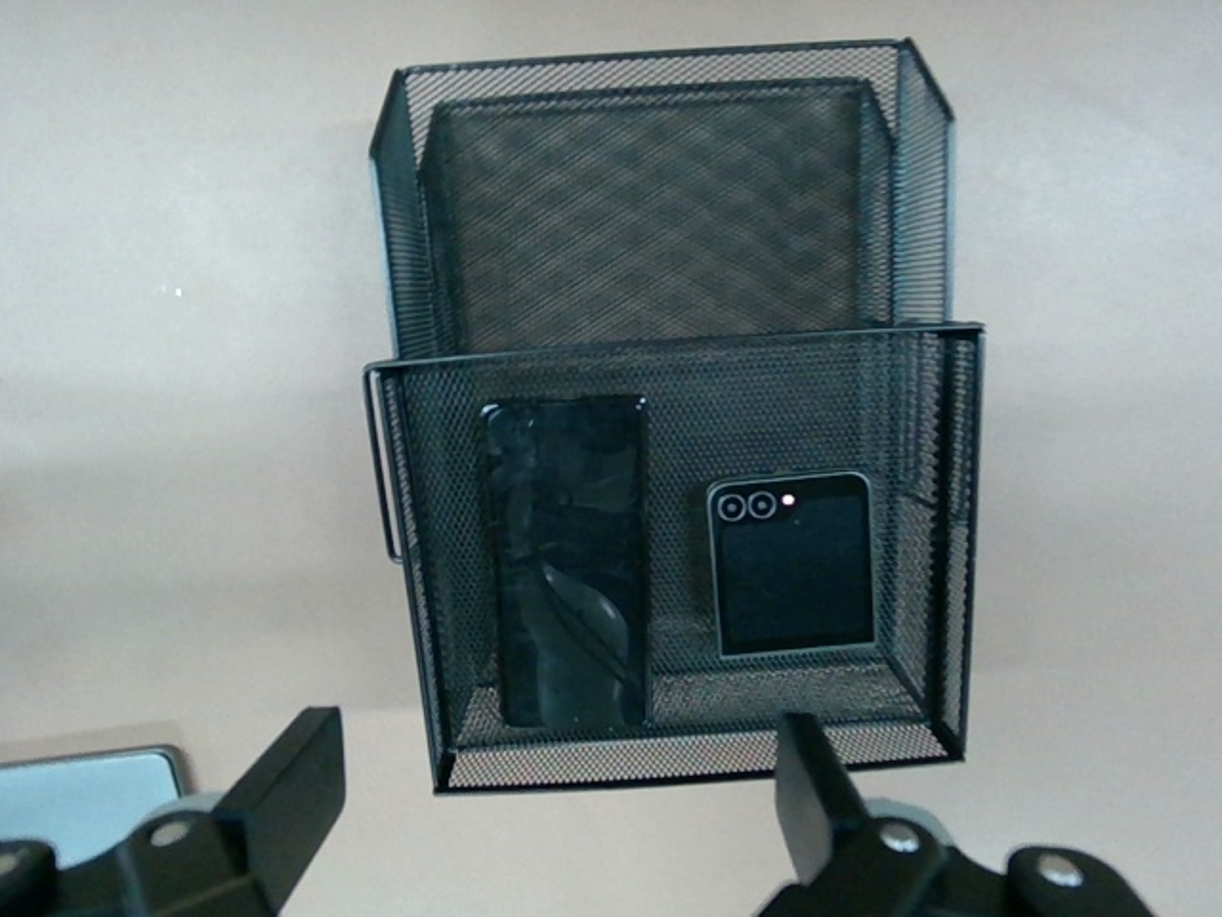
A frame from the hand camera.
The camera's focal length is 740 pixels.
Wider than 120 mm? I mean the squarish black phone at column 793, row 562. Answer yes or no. No.
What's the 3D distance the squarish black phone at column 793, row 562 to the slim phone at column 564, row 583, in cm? Approximately 10.4 cm.
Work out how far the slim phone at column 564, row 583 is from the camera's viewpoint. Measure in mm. About 339 mm.
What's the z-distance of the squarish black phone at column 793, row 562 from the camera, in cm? Somewhere near 33.1 cm.
